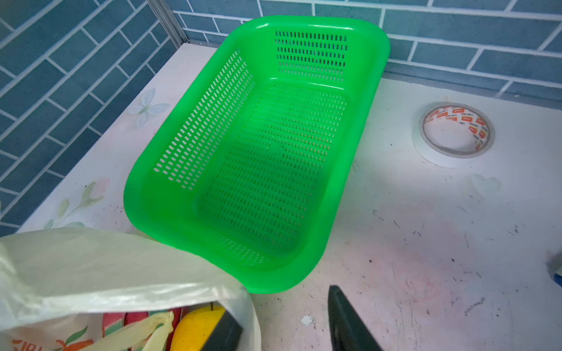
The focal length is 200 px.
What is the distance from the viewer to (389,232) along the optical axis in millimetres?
267

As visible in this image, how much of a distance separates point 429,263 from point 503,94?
1.036 ft

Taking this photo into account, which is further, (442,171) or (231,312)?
(442,171)

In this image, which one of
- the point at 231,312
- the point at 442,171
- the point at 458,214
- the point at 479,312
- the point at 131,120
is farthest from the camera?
the point at 131,120

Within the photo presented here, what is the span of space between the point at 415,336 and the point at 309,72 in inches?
16.00

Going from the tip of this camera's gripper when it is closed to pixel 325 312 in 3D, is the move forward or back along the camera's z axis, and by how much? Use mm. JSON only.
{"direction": "forward", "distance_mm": 150}

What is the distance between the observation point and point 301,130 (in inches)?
13.98

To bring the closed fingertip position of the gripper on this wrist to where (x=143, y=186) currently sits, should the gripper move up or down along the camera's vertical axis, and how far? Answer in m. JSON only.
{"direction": "up", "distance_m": 0.047}

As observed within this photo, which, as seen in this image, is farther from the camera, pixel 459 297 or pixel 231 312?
pixel 459 297

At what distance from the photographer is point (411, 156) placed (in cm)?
30.4

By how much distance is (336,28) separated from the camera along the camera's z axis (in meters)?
0.309

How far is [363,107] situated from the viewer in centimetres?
23.2

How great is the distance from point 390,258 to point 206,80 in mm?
363

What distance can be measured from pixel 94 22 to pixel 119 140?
0.823 feet

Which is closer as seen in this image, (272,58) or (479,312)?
(479,312)

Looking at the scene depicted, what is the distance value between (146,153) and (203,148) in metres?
0.083

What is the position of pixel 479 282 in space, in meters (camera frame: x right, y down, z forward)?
(0.225, 0.107, 0.228)

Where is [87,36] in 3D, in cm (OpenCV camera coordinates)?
(-44.1, -30.7, 44.1)

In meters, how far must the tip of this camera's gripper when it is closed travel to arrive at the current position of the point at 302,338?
0.190

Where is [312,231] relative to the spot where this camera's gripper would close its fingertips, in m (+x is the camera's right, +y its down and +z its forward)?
(0.027, -0.008, 0.097)

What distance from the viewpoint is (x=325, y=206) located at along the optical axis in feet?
0.644

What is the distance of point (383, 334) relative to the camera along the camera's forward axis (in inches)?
8.87

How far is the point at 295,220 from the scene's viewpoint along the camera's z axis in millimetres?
293

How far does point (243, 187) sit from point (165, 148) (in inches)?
4.90

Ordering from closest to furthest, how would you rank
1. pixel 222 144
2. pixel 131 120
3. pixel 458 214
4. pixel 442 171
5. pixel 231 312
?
pixel 231 312
pixel 458 214
pixel 442 171
pixel 222 144
pixel 131 120

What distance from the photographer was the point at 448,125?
0.310 meters

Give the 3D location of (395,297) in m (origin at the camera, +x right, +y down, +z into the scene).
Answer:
(0.132, 0.127, 0.237)
